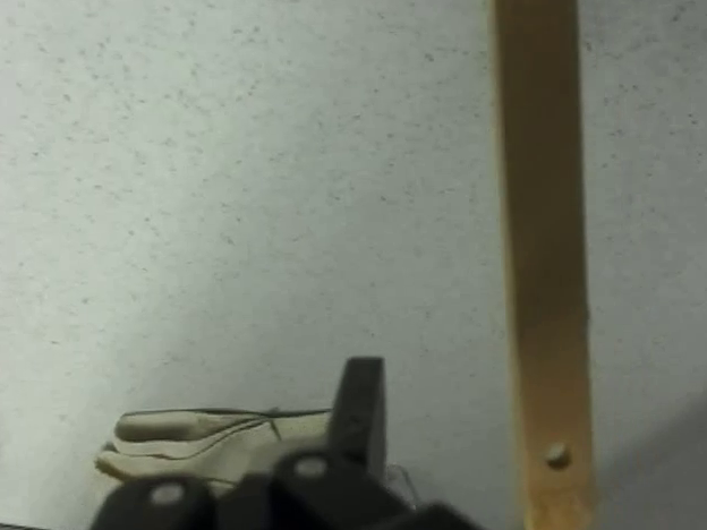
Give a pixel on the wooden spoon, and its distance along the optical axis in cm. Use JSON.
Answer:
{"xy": [543, 154], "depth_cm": 13.5}

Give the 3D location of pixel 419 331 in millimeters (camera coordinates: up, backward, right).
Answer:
(-36, -454, 37)

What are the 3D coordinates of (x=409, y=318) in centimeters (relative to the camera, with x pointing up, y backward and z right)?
(-2.9, -44.5, 3.1)

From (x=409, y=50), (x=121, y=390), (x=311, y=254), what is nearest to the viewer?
(x=409, y=50)

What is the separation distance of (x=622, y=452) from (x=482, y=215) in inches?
9.96

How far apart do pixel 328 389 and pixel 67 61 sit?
0.25 metres

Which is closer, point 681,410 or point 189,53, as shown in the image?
point 189,53

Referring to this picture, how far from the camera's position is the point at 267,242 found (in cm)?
39.9

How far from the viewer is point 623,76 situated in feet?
1.06

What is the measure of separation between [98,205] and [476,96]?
0.565ft

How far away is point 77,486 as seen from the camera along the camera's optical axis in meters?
0.58

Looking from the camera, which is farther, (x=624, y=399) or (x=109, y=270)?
(x=624, y=399)

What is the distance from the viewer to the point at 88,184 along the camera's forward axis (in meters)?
0.37

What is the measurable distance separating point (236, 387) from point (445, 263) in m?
0.16

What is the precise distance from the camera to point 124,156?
0.36 metres

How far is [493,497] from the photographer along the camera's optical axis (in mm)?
608

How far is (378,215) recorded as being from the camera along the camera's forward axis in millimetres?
385

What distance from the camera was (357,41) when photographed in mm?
314
